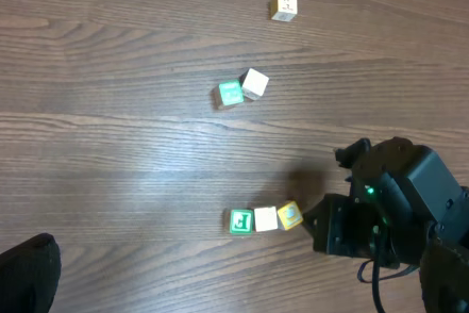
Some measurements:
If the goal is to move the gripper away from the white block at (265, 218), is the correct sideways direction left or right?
Left
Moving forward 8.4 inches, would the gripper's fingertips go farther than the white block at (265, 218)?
No
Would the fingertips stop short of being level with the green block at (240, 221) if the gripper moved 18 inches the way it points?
No
